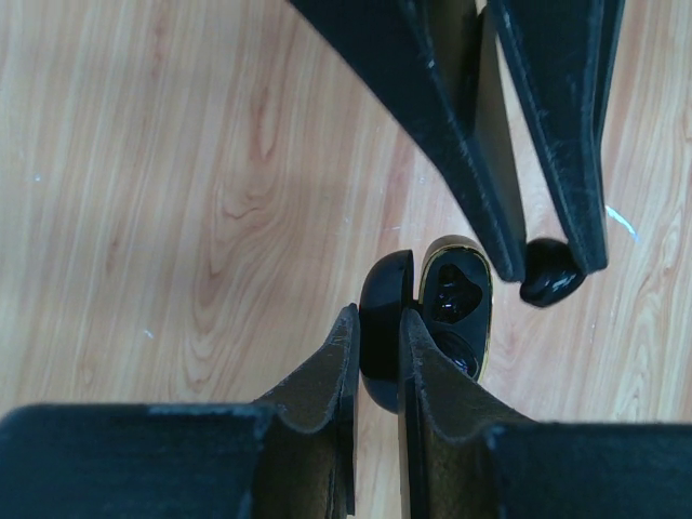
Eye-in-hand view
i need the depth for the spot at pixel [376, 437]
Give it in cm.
30.7 centimeters from the camera.

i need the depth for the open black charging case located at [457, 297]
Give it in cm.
14.3 centimeters from the camera.

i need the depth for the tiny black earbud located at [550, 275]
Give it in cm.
10.5 centimeters from the camera.

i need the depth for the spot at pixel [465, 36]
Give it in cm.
8.0 centimeters from the camera.

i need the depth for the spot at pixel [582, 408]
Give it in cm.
30.0 centimeters from the camera.

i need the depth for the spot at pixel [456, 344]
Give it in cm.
14.4 centimeters from the camera.

